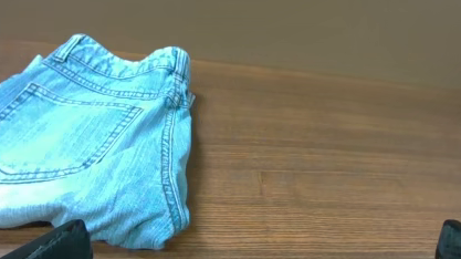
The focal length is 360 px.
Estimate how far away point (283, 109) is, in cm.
51.8
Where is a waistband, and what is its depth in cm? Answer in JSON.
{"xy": [81, 49], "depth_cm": 42.9}
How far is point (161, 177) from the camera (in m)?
0.293
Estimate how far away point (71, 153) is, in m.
0.321
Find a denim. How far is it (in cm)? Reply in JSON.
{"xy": [63, 149], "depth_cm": 32.1}
